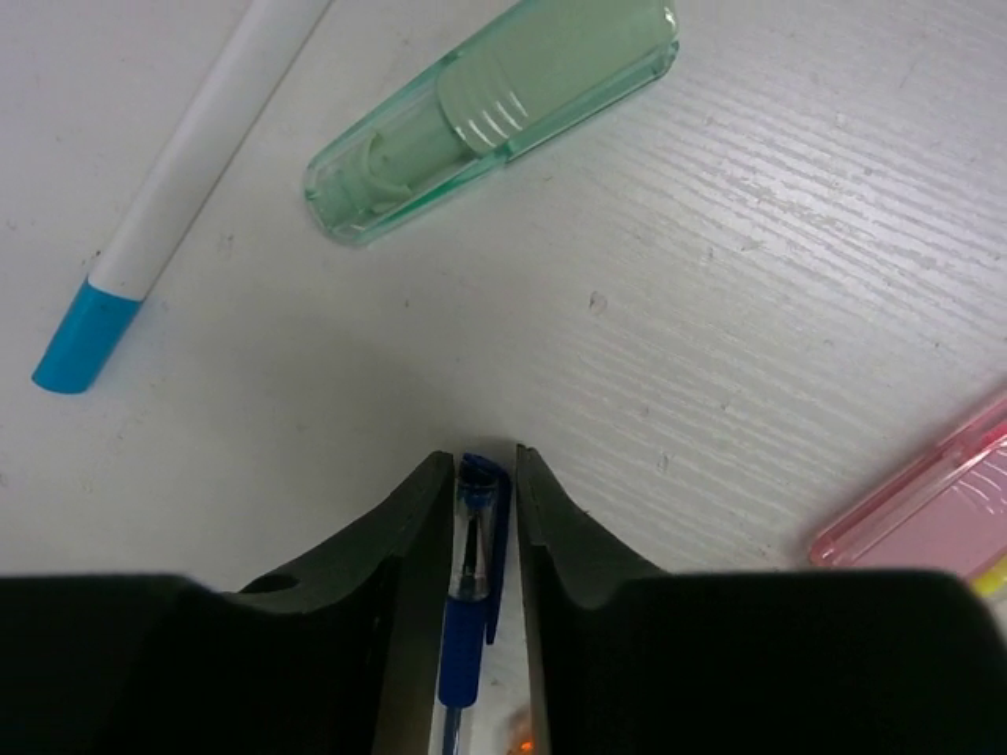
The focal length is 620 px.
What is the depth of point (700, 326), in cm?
14.2
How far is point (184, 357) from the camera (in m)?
0.153
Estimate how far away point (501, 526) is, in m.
0.152
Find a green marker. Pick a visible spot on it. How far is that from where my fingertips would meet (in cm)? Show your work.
Where the fingertips would meet: pixel (484, 462), depth: about 14.9 cm
Green marker: pixel (554, 62), depth: about 12.2 cm
Forward = object depth - fingertip depth = 12.2 - 14.9 = -2.7 cm
Right of the fingertips: about 1.5 cm
Down from the fingertips: about -8.2 cm
Distance = sqrt(forward^2 + right^2 + down^2) = sqrt((-2.7)^2 + 1.5^2 + (-8.2)^2) = 8.8 cm
